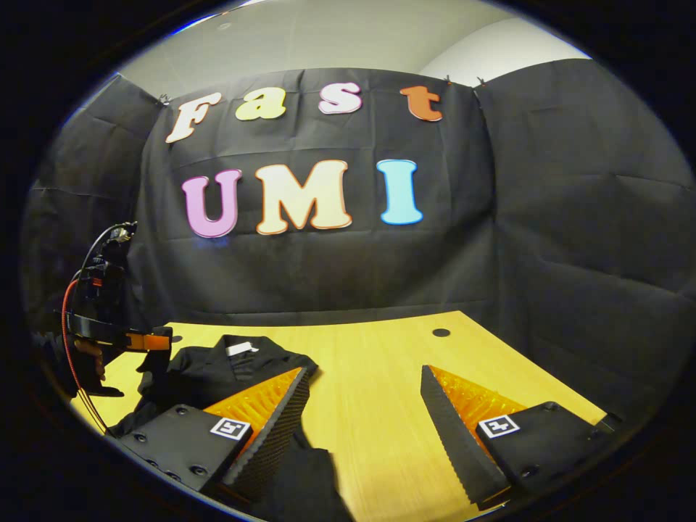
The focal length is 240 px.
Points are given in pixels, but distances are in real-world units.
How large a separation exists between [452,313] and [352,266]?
1.353 feet

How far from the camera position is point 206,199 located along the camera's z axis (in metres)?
0.856

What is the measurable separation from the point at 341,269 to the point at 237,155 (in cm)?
71.0

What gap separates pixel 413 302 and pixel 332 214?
0.515m

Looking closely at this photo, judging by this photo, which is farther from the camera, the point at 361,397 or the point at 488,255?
the point at 488,255

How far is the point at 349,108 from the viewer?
33.83 inches

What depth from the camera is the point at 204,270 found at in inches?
34.79

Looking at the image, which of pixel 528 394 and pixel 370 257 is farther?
pixel 370 257

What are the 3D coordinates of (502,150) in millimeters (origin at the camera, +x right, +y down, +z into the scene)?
(692, -605, 823)

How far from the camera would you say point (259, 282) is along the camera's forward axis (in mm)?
901

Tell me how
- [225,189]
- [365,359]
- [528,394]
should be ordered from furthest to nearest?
1. [225,189]
2. [365,359]
3. [528,394]

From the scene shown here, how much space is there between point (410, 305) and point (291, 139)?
3.046 feet

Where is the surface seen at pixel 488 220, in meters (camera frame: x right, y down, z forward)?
(0.613, -0.222, 0.918)

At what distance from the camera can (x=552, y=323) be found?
2.039 ft

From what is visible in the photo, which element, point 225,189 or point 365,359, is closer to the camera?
point 365,359

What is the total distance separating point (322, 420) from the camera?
29.7cm

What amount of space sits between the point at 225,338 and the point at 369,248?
613mm

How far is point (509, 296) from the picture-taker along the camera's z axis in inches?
34.46

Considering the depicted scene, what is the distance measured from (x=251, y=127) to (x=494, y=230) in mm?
1197

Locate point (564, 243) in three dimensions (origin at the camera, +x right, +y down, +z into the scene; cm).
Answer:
(76.2, -10.1, 58.9)

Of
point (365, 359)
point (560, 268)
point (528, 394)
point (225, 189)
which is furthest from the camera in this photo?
point (225, 189)

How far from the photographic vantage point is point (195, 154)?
82.1 cm

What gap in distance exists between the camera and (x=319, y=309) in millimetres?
928
